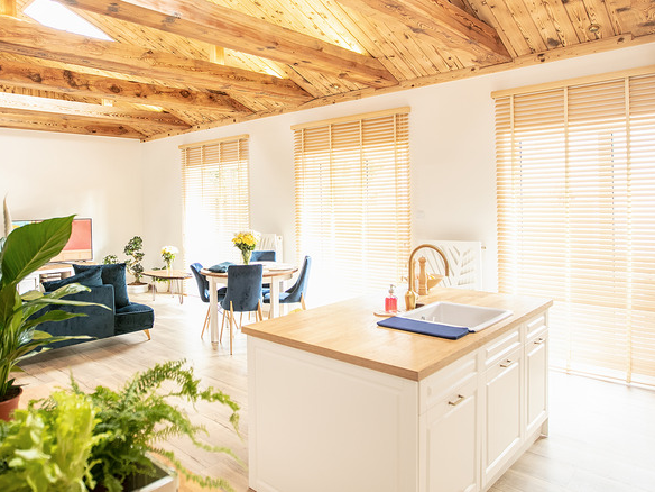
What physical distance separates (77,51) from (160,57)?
0.75 m

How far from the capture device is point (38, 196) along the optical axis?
7.74 m

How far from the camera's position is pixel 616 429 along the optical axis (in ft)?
10.5

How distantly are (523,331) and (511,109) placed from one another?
2484 mm

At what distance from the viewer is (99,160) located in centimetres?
836

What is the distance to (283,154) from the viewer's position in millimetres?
6433

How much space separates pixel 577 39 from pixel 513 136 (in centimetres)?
86

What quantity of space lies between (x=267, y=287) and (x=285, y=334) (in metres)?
3.90

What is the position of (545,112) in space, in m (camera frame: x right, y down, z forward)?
(1.81, -1.10, 4.28)

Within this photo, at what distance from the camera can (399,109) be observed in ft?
17.0

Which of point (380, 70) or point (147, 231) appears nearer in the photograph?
point (380, 70)

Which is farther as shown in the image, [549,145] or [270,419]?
[549,145]

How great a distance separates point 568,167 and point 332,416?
3.16m

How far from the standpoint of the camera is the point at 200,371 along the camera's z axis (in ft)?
14.3

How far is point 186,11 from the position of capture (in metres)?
3.56

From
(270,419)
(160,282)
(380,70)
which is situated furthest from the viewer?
(160,282)

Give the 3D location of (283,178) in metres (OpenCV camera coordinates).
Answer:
(-0.57, -0.86, 6.45)

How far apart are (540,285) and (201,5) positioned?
349 centimetres

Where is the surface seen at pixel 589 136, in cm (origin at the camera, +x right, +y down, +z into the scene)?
(207, -86, 408)

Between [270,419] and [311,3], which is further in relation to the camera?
[311,3]

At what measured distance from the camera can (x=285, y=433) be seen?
87.9 inches

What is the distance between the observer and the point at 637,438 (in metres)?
3.08

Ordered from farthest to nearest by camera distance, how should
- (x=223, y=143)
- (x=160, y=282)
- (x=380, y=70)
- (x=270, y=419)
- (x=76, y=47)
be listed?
(x=160, y=282) → (x=223, y=143) → (x=380, y=70) → (x=76, y=47) → (x=270, y=419)
